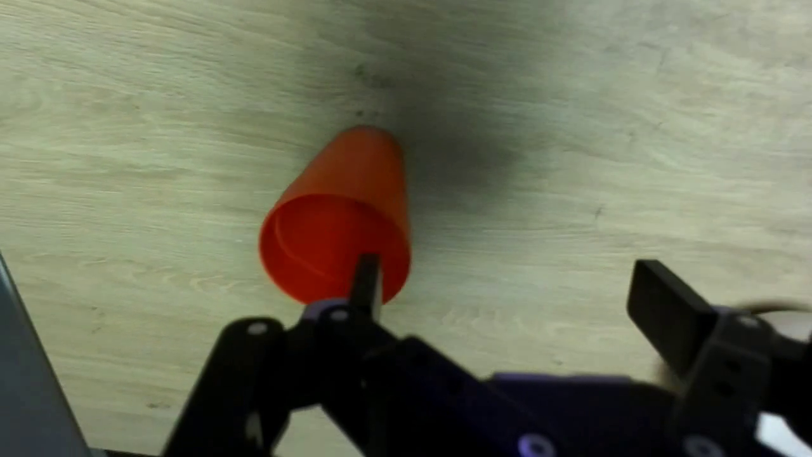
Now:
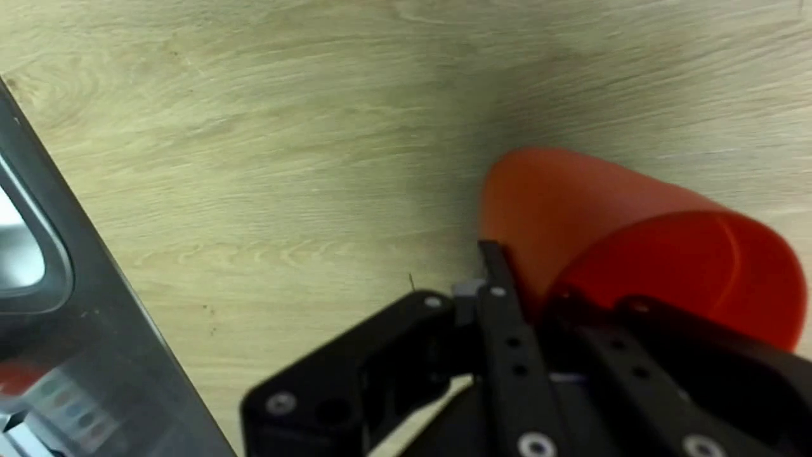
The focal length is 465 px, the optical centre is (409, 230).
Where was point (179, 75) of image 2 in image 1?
[135, 124]
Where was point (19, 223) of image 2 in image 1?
out of view
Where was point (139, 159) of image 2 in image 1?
[64, 175]
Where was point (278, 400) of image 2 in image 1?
on the gripper
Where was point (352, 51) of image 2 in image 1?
[302, 155]
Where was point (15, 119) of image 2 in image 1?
out of view
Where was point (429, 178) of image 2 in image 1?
hidden
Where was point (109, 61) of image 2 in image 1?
[60, 91]
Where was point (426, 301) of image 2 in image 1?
on the gripper
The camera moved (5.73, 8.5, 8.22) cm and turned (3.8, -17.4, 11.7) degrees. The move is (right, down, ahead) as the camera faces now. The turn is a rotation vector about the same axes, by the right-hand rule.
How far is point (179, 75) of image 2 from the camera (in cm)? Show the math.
In image 1: (135, 124)
Lens distortion: small
With the camera's turn undone = (135, 124) rotated by (-3.8, 17.4, -11.7) degrees = (291, 204)
Parallax in y = 204 - 75 = 129 px
Pixels from centre = 204 - 230 = -26 px
Depth = (focal length · move down - pixels from centre · move ahead) / parallax = (465 · 8.5 - (-26) · 8.22) / 129 = (3952.5 - (-213.72)) / 129 = 4166.22 / 129 = 32.3 cm
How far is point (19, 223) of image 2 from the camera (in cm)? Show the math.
In image 1: out of view, so can't triangulate
Depth ≈ 44.6 cm
